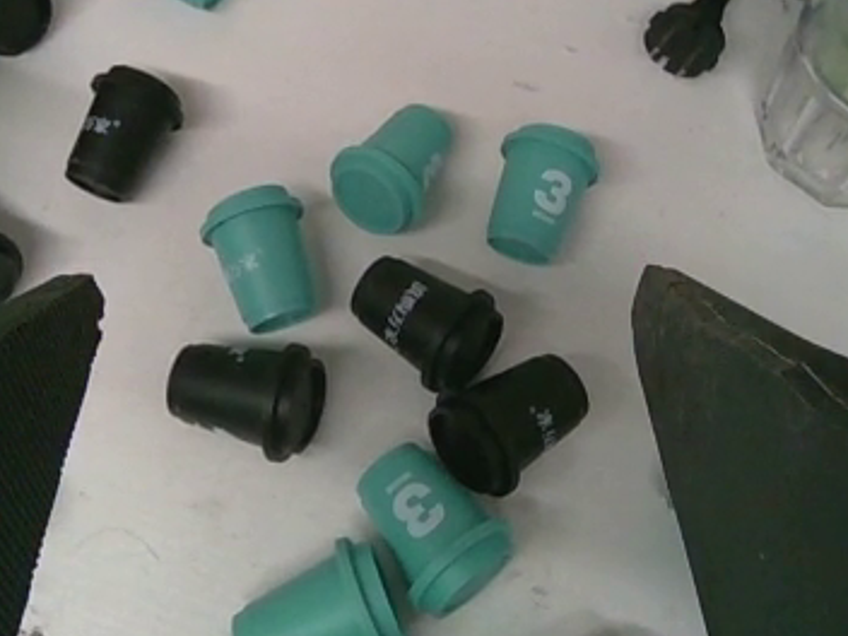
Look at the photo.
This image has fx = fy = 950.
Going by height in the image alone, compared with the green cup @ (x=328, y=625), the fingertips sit higher.
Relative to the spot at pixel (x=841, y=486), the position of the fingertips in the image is higher.
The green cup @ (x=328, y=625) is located 14 cm from the end effector's fingertips.
